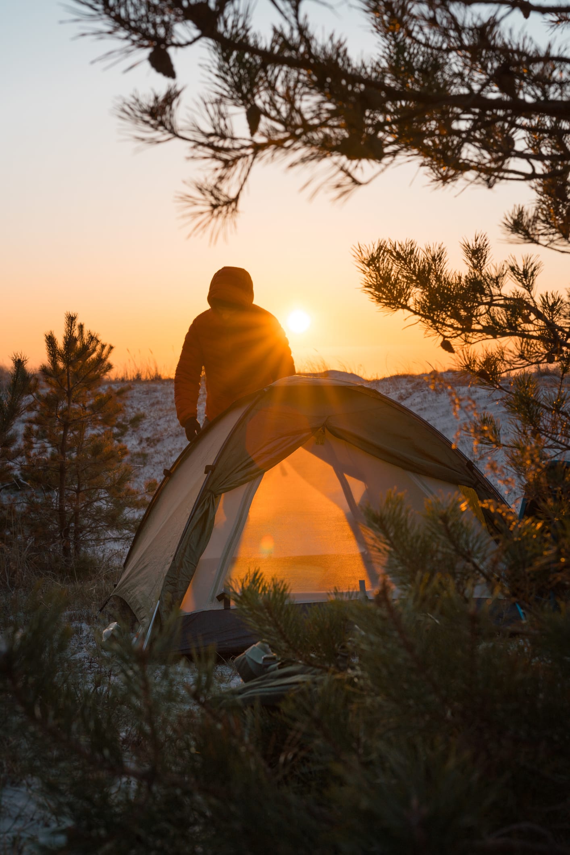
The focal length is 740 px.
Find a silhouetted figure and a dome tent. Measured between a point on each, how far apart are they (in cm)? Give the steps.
Silhouetted figure: pixel (229, 350), depth ≈ 382.7 cm
Dome tent: pixel (283, 502), depth ≈ 326.6 cm
Offset across the image ≈ 77.6 cm
Depth offset = 382.7 - 326.6 = 56.1 cm
Total distance = √(offset across the image² + depth offset²) = √(77.6² + 56.1²) = 95.8 cm
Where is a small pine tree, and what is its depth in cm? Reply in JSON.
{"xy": [76, 449], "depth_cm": 449.0}
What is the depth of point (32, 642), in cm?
155.3
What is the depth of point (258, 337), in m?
3.891
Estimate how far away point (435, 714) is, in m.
1.535
